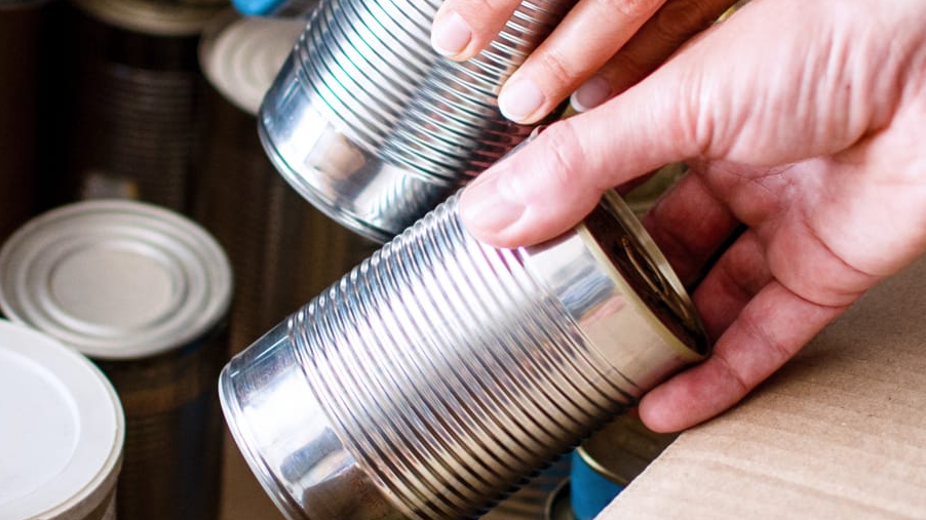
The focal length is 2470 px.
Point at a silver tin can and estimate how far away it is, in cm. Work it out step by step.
Position in the image: (451, 380)
Endpoints: (259, 476), (668, 271)
Apparent size = √((668 - 259)² + (476 - 271)²) = 457 px
Physical size ≈ 10.2 cm
Depth = focal length × physical size / apparent size = 2470 × 10.2 / 457 = 55.1 cm
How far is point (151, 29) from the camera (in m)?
0.76
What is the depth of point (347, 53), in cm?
58.3
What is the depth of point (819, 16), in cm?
52.4
